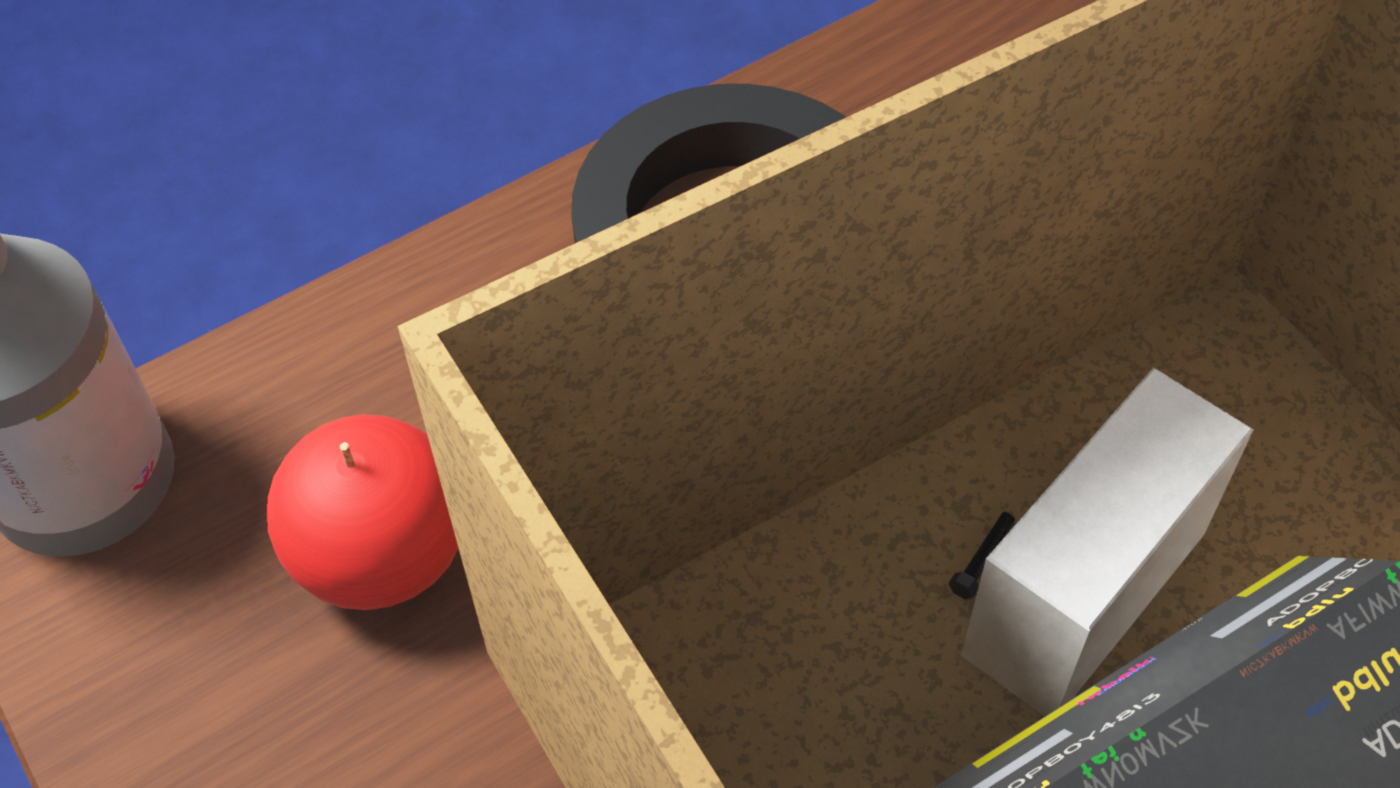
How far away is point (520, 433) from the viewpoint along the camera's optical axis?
1.407 feet

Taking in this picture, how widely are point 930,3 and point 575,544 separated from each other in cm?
30.6

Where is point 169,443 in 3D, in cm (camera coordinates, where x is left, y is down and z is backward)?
(17.6, 1.6, -56.1)

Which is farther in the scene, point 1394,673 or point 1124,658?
point 1124,658

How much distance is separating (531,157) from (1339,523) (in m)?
1.40

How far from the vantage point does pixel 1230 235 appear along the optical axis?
57.4 cm

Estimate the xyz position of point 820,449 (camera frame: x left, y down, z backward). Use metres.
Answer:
(-0.038, 0.017, -0.527)

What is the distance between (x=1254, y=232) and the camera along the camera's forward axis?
22.81 inches

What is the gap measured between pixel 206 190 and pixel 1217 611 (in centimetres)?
156.5

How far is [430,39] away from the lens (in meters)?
1.95

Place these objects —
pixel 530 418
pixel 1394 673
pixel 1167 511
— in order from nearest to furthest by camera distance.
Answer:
pixel 1394 673, pixel 530 418, pixel 1167 511

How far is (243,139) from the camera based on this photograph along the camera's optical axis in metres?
1.87

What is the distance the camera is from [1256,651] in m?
0.38

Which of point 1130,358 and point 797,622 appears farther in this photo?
point 1130,358

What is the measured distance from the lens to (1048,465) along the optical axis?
55.4 centimetres

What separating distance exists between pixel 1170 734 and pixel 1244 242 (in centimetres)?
25.6

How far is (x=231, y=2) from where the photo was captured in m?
1.99
